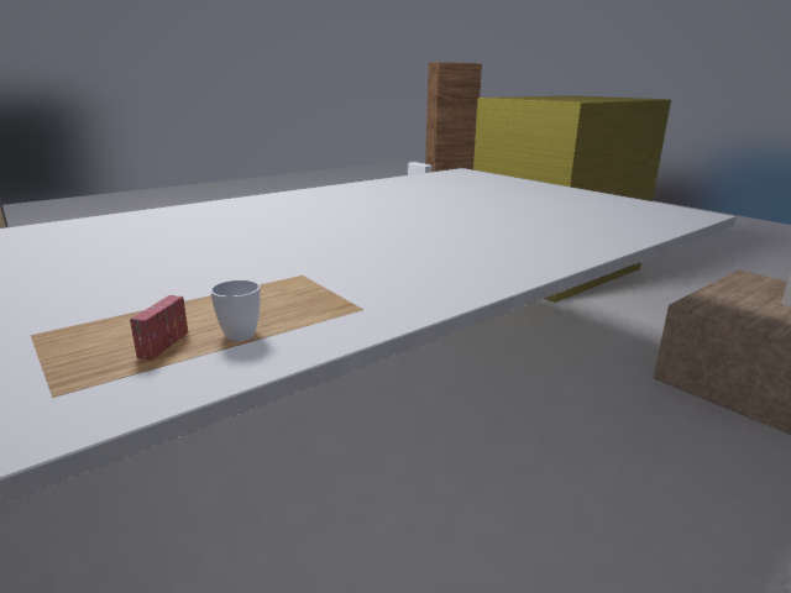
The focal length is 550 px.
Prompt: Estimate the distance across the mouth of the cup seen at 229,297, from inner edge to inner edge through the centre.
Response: About 6 centimeters

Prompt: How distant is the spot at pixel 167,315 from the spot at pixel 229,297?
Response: About 9 centimeters

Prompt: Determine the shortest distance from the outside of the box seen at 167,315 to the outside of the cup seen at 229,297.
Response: About 4 centimeters

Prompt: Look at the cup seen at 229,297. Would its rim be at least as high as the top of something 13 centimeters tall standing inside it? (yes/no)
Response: No

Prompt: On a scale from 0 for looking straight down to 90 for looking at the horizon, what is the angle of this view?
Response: About 68°

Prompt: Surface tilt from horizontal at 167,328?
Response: About 90°

